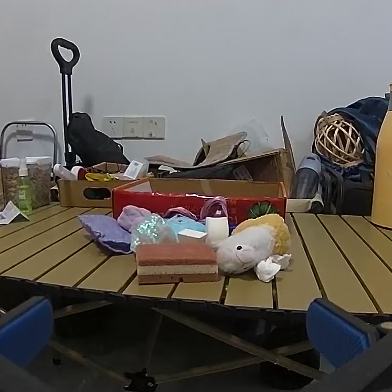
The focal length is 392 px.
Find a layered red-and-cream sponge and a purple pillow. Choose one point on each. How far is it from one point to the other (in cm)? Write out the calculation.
Layered red-and-cream sponge: pixel (178, 263), depth ≈ 47.1 cm
Purple pillow: pixel (104, 232), depth ≈ 58.6 cm
Offset across the image ≈ 11.7 cm
Depth offset = 58.6 - 47.1 = 11.5 cm
Distance = √(offset across the image² + depth offset²) = √(11.7² + 11.5²) = 16.4 cm
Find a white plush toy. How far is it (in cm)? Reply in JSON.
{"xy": [246, 249], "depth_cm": 48.1}
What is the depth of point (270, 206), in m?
0.674
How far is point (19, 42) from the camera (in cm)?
151.7
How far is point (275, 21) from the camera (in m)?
1.323
